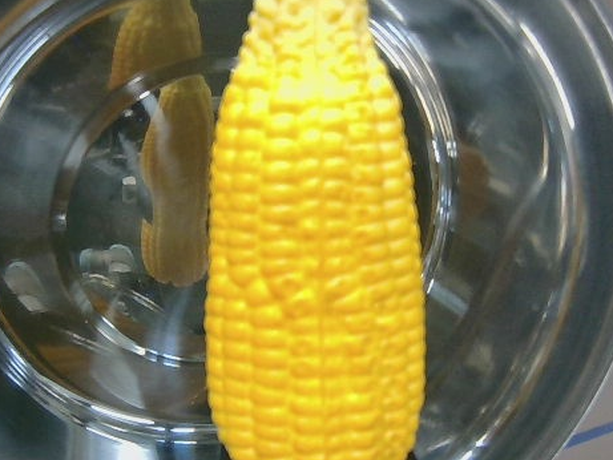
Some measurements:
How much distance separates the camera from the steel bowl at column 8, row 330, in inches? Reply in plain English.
In camera coordinates, the steel bowl at column 8, row 330 has a depth of 9.1 in.

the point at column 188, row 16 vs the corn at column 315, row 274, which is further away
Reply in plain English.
Of the point at column 188, row 16 and the corn at column 315, row 274, the one with the larger depth is the point at column 188, row 16.

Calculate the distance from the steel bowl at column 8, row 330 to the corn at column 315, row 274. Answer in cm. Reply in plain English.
Taking depth into account, the steel bowl at column 8, row 330 and the corn at column 315, row 274 are 16.7 cm apart.

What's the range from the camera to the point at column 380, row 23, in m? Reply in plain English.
The estimated depth of the point at column 380, row 23 from the camera is 0.211 m.

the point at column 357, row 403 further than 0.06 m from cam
yep

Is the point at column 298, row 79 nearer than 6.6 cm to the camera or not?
nope

